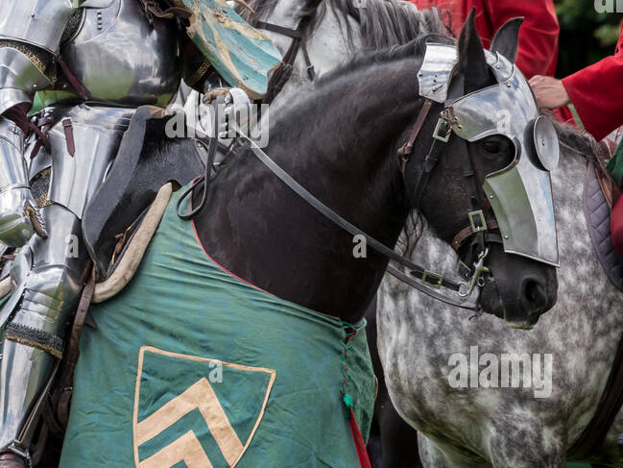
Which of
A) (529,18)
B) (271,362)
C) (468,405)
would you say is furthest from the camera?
(529,18)

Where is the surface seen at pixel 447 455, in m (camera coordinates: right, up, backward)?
(0.44, -0.72, -4.88)

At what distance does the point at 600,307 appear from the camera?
14.9ft

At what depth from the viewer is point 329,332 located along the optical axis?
357 centimetres

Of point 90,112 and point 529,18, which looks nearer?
point 90,112

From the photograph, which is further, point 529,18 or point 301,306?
point 529,18

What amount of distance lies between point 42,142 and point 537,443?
1.75 m

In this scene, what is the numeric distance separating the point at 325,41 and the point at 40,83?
4.22 ft

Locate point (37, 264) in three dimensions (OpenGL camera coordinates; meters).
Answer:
(-0.68, -0.08, -3.61)

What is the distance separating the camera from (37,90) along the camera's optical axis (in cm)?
387

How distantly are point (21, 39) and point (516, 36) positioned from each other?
124 cm

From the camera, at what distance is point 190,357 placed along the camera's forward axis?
11.5 feet

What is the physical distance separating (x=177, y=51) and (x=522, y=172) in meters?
1.08

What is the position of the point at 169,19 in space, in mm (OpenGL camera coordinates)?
(-383, 578, -3930)

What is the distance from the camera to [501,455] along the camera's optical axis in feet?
14.7

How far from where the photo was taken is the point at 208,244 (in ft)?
12.0

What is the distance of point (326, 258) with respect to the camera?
11.6 feet

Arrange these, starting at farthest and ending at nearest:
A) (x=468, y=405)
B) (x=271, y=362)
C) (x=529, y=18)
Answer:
(x=529, y=18) → (x=468, y=405) → (x=271, y=362)

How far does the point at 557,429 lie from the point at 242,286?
138 centimetres

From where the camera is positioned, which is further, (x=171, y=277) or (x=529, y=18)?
(x=529, y=18)

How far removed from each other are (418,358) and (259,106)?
1027 millimetres

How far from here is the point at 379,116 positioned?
138 inches

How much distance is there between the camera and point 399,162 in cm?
348
